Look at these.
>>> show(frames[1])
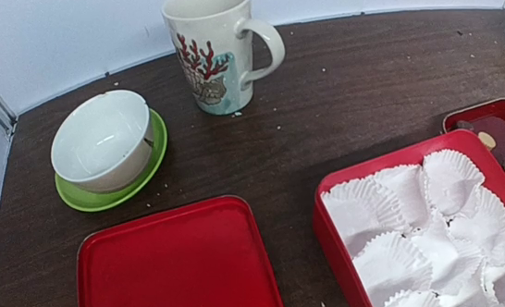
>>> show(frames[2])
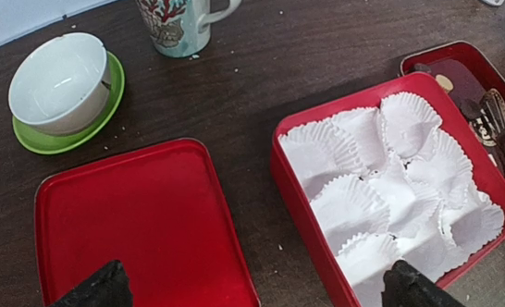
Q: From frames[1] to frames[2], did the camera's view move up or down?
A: down
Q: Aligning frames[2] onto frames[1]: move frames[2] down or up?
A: down
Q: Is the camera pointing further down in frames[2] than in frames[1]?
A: yes
